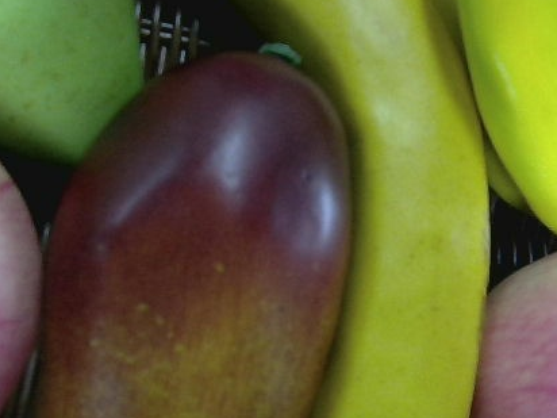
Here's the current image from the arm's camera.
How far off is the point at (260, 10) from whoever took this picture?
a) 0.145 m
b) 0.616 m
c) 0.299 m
a
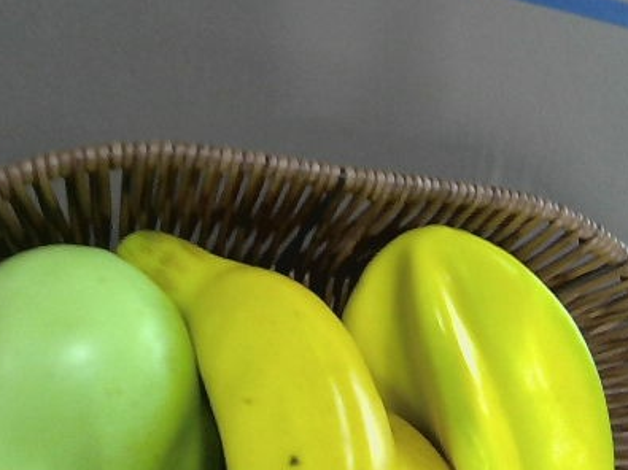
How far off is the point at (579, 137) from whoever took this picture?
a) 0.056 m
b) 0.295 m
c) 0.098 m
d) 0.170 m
b
